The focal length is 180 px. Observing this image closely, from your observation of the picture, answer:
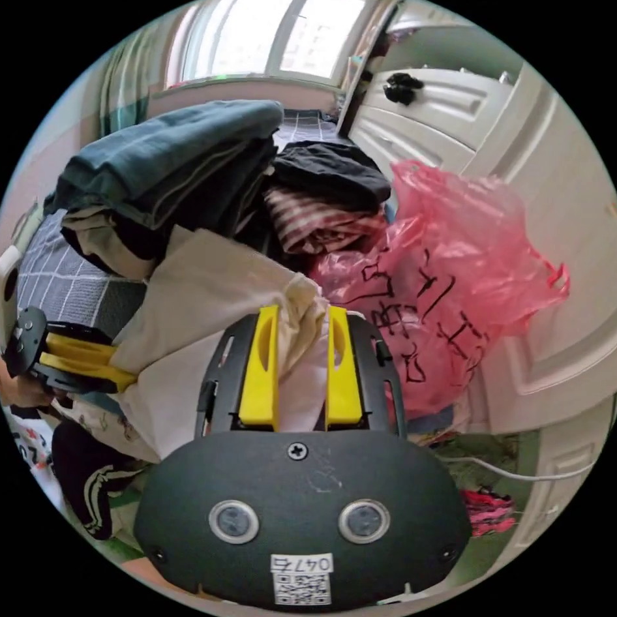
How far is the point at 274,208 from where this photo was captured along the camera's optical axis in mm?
302

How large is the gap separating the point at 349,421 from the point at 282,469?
1.19 inches

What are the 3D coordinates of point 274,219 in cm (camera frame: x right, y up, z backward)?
(-6.1, 15.9, -30.1)

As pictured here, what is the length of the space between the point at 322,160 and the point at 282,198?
0.131 meters

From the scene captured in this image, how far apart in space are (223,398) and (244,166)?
254 millimetres

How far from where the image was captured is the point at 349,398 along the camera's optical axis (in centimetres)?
6.4

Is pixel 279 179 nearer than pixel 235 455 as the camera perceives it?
No

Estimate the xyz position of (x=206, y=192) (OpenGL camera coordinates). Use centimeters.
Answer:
(-11.6, 13.1, -16.4)

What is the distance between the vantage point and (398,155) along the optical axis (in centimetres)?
44.0

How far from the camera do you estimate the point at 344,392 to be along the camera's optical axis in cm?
6.7

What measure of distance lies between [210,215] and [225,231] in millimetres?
27

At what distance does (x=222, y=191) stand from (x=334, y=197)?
0.220m

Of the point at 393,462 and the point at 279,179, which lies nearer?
the point at 393,462

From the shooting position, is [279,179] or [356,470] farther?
[279,179]

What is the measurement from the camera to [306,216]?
11.46 inches

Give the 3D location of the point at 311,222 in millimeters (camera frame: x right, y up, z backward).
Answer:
(5, 144, -286)

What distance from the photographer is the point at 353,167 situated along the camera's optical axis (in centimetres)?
31.5

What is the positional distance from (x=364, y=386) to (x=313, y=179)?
1.185 feet

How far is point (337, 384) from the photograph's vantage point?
0.070 m

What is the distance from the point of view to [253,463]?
0.040 m

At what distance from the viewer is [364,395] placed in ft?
0.214
